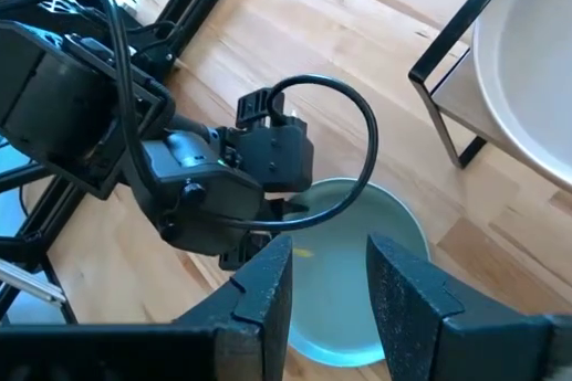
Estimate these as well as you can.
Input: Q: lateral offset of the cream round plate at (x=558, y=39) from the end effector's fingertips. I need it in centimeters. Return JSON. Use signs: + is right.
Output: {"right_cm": 13.5}
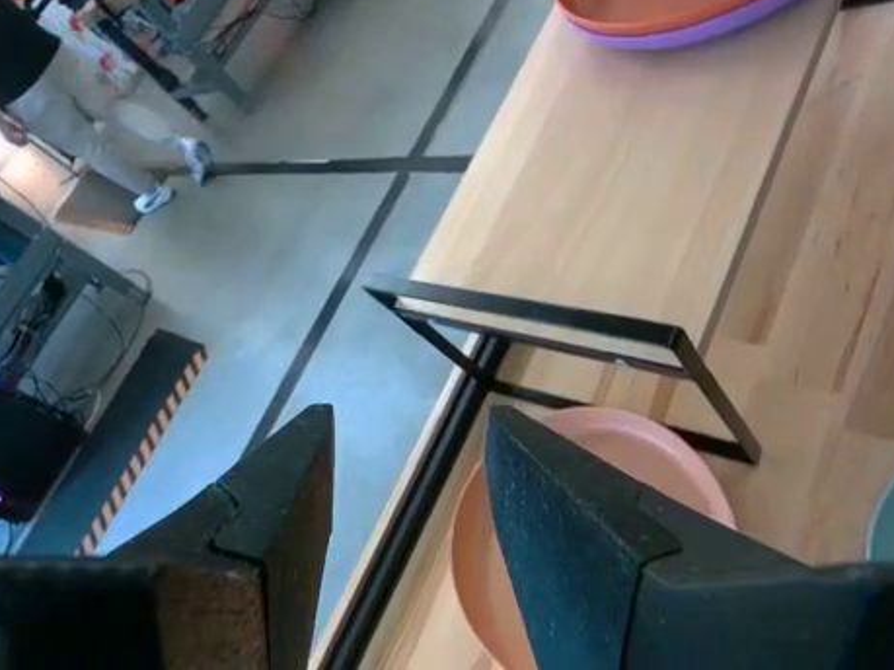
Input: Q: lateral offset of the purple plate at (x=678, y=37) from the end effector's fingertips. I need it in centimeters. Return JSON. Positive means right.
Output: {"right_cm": 18.0}
